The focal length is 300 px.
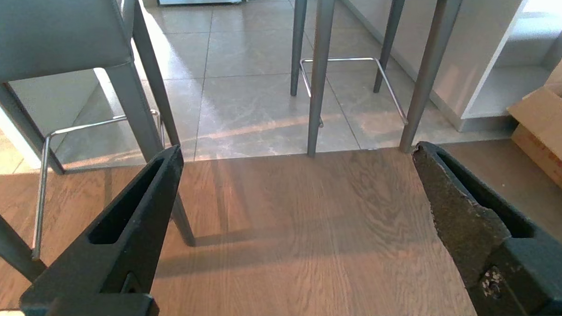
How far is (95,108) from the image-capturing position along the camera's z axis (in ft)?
4.13

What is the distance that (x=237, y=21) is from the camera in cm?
198.1

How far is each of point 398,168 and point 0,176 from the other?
131.7cm

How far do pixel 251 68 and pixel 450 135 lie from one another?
3.107ft

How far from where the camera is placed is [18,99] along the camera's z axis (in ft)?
2.86

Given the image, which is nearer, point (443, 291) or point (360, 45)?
point (443, 291)

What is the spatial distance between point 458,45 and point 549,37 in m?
0.52

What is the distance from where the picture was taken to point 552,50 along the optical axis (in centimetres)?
127.0

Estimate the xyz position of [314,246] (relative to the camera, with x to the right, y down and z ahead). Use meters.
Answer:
(0.092, 0.238, 0.807)

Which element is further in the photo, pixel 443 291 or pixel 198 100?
pixel 198 100

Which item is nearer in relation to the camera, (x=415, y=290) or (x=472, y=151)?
(x=415, y=290)

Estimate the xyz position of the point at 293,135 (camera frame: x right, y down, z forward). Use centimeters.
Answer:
(5.1, -8.4, 114.7)

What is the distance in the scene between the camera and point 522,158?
1.06 metres

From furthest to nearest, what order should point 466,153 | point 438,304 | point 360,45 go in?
1. point 360,45
2. point 466,153
3. point 438,304

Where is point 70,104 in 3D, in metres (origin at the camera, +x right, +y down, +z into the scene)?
(-0.830, -0.211, 1.177)

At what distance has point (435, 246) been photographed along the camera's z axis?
0.81m

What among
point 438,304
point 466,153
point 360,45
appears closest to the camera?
point 438,304

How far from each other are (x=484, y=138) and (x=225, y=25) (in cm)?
157.1

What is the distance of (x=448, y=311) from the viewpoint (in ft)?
2.27

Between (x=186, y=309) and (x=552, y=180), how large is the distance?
3.884 feet

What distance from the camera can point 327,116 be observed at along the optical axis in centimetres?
124.2

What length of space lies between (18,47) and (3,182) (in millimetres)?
818

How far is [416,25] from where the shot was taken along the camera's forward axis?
4.262ft
